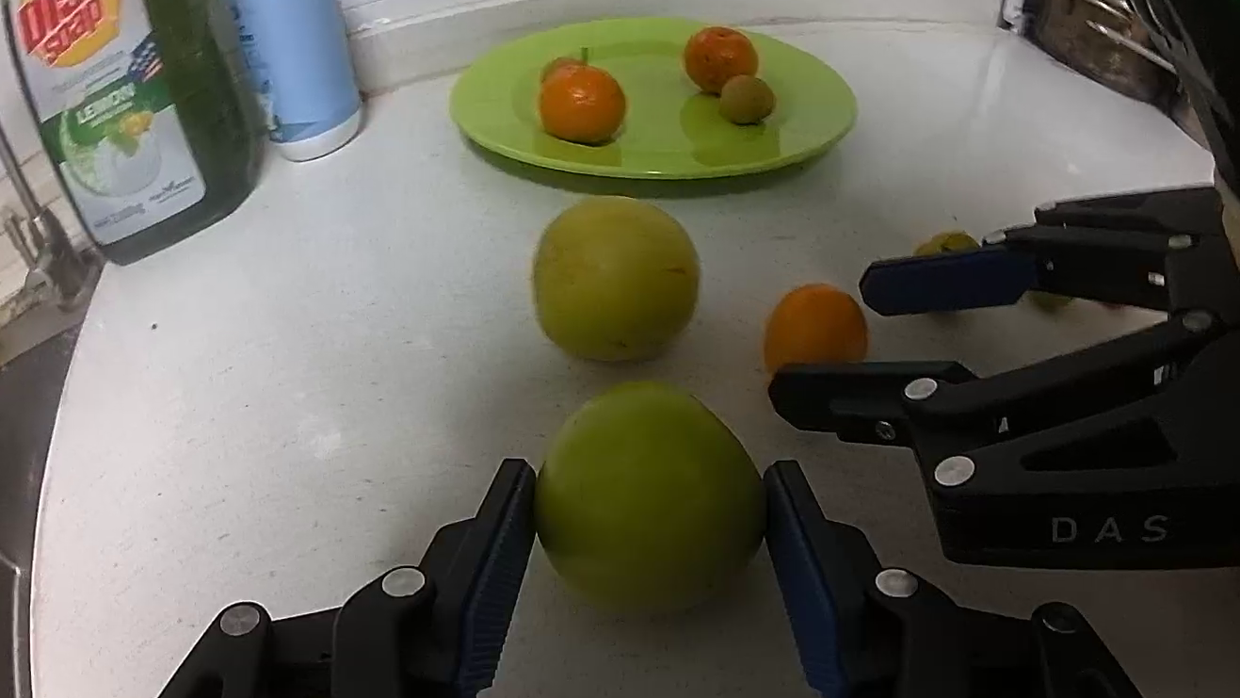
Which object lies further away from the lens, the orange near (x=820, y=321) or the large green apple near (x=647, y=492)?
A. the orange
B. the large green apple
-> A
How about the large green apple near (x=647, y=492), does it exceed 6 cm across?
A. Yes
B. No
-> B
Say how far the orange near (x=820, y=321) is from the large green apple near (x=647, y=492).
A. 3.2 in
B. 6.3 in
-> A
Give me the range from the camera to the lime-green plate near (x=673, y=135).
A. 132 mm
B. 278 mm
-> B
